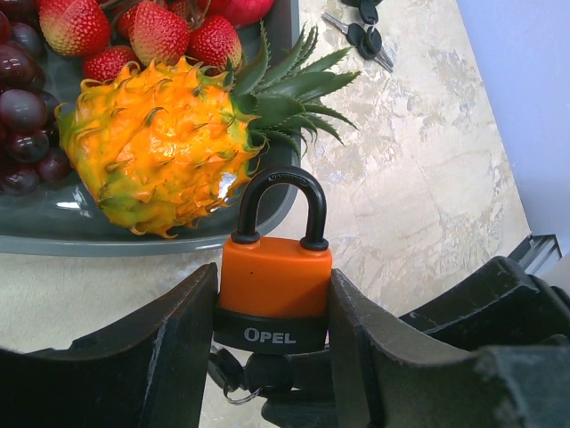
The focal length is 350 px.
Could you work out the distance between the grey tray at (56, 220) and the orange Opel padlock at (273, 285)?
18.3 cm.
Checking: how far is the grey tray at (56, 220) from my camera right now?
23.0 cm.
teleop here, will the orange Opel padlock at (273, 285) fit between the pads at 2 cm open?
Nope.
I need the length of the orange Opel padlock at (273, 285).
7.1 cm.
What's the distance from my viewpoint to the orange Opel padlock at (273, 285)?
12.8 cm.
